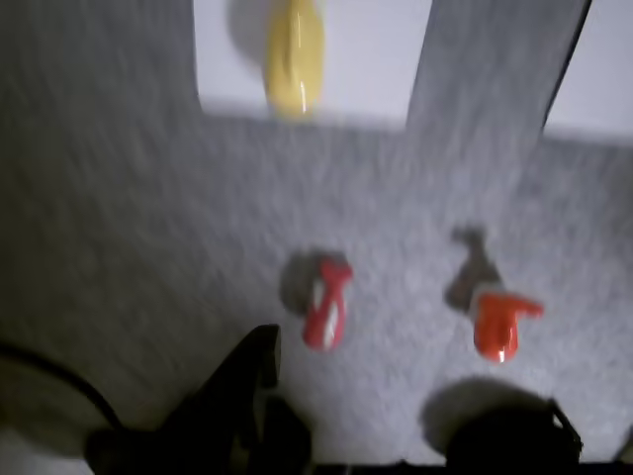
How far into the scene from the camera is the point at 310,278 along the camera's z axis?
295 millimetres

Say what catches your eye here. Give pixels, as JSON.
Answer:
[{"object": "orange toy", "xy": [497, 323]}]

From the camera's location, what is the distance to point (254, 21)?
205 mm
